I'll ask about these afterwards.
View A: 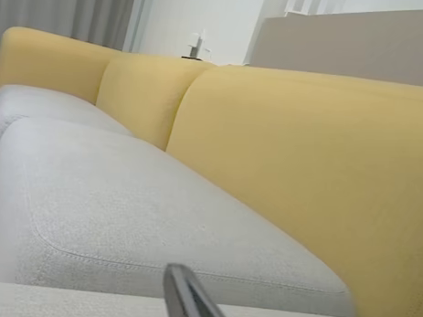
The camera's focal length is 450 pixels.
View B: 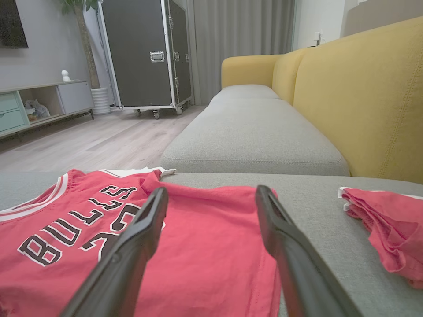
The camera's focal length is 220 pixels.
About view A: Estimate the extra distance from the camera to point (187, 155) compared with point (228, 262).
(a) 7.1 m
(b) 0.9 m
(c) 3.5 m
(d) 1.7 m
(b) 0.9 m
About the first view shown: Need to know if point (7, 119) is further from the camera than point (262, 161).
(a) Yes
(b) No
(a) Yes
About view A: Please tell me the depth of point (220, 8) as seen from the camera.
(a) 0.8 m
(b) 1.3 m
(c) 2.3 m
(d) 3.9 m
(c) 2.3 m
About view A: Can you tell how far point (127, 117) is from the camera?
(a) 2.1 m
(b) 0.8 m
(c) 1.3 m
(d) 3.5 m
(a) 2.1 m
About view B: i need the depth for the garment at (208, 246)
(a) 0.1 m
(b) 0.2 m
(b) 0.2 m
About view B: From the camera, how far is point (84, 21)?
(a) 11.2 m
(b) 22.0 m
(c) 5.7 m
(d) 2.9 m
(d) 2.9 m
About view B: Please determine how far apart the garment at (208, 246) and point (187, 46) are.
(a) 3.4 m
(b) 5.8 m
(a) 3.4 m
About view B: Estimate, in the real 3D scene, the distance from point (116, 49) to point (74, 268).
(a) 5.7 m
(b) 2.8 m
(b) 2.8 m
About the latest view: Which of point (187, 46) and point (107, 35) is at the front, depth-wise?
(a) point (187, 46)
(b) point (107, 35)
(b) point (107, 35)
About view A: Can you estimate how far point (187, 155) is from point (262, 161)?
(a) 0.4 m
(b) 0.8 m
(a) 0.4 m
